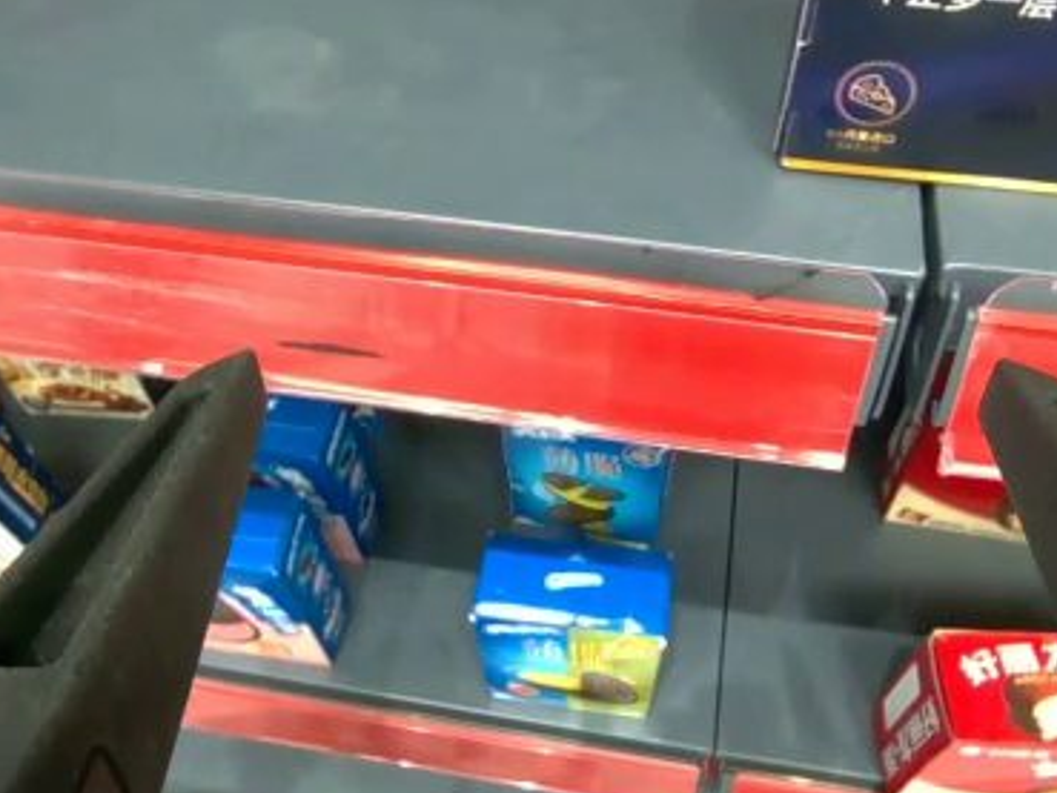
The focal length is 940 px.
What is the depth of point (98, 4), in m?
0.270
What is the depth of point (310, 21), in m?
0.261
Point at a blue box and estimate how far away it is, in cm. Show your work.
Position in the image: (571, 614)
Opposite edges: (474, 612), (664, 636)
Size in the image = sqrt((664 - 474)^2 + (636 - 612)^2) = 192 px
Physical size: about 9.7 cm
Distance = focal length * physical size / size in the image = 940 * 9.7 / 192 = 47.5 cm
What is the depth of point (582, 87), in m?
0.242
